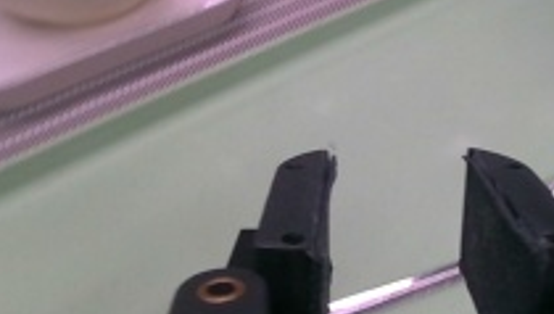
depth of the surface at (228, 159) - 0.225 metres.
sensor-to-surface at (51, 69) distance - 0.247 metres.
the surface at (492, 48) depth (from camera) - 0.267 metres.
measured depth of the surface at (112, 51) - 0.258 metres.
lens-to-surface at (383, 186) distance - 0.213 metres.
